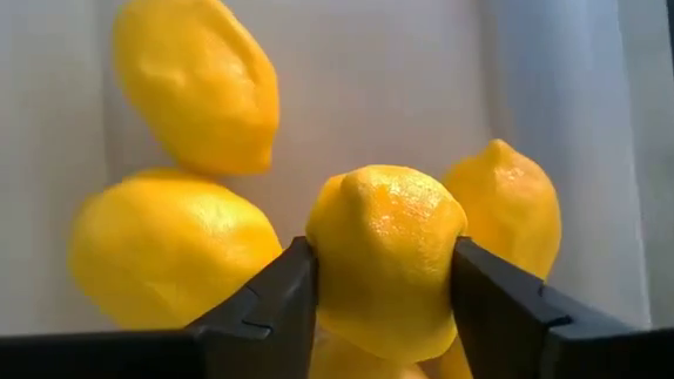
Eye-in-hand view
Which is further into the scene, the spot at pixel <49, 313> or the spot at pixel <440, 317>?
spot at pixel <49, 313>
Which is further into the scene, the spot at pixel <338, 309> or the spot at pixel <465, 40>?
spot at pixel <465, 40>
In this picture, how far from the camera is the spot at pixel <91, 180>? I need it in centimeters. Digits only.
15.3
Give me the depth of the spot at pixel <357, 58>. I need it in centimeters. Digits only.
17.2
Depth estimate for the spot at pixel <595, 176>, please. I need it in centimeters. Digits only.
15.6
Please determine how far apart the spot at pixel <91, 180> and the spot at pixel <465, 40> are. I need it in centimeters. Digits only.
17.5
